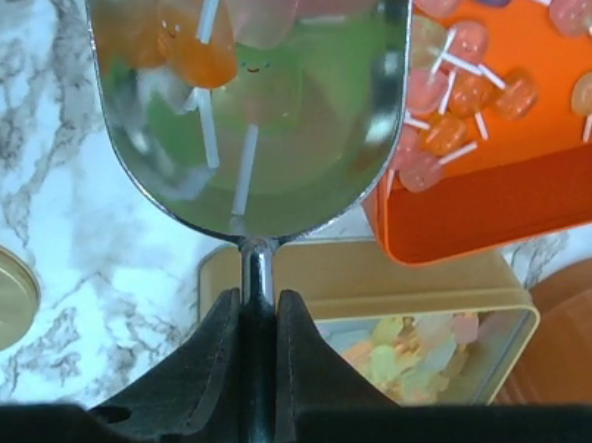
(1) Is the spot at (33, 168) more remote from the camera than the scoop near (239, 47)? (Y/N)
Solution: Y.
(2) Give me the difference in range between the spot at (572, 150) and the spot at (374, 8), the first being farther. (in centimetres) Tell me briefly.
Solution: 20.2 cm behind.
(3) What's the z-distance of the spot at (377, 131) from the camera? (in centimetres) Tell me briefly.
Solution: Roughly 11.5 cm.
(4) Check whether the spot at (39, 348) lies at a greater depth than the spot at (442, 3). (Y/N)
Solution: Y.
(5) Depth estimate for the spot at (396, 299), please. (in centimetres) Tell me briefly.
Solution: Roughly 30.3 cm.
